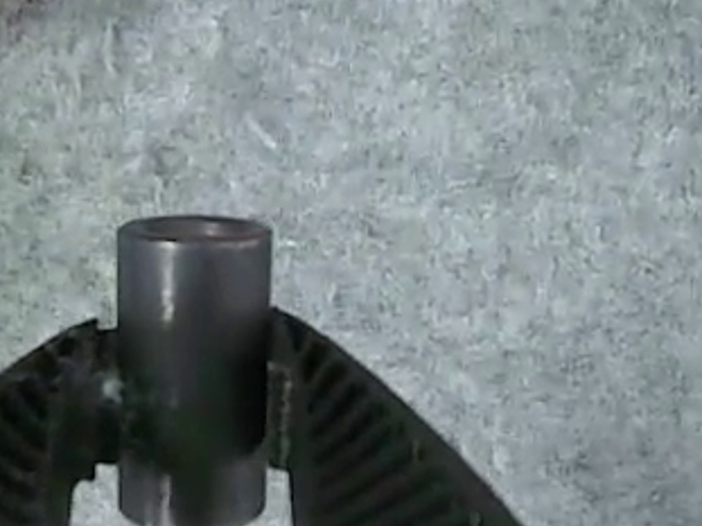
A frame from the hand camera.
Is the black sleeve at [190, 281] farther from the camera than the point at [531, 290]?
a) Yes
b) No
b

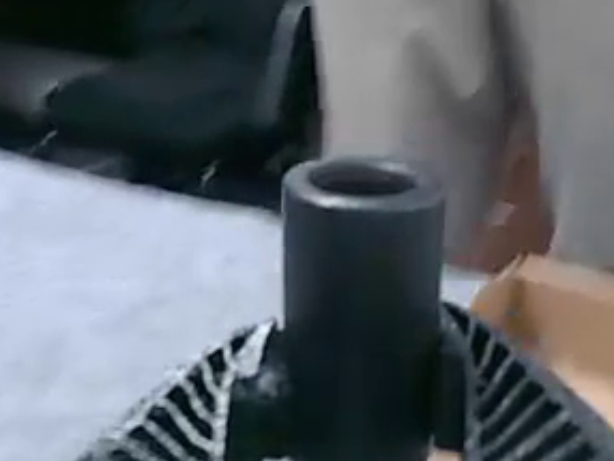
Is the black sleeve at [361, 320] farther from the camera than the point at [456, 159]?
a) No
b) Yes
a

